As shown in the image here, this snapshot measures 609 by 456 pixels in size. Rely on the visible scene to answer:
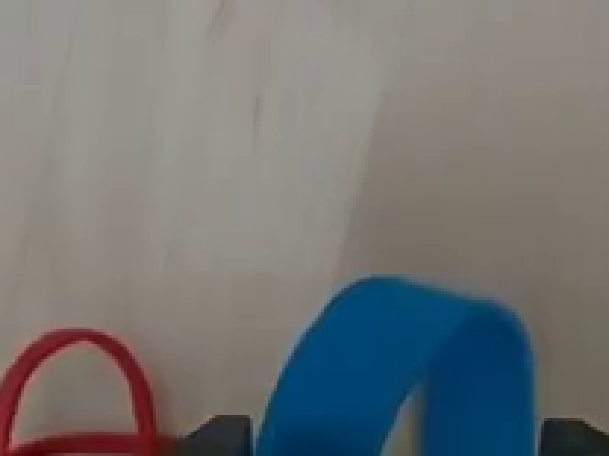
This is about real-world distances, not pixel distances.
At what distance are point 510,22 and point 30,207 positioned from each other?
0.08 m

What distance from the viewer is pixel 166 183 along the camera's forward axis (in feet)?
0.47

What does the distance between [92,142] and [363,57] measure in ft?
0.14

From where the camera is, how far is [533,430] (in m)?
0.14

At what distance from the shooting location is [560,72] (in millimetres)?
139

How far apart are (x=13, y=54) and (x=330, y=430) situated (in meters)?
0.07

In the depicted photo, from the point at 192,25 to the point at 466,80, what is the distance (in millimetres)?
41

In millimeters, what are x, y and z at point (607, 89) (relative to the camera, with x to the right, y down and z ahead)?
(43, -20, 139)

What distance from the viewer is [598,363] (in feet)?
0.46

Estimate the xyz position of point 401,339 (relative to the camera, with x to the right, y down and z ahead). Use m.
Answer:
(0.013, 0.015, 0.123)

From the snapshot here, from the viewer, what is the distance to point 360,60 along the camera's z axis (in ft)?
0.46

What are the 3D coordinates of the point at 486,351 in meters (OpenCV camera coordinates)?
(0.026, 0.018, 0.136)

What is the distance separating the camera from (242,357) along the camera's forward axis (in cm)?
14.3

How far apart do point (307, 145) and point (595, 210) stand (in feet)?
0.14

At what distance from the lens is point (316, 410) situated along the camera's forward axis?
12.0 centimetres

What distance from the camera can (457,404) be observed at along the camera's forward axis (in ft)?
0.45

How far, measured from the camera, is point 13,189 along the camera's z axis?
0.472ft
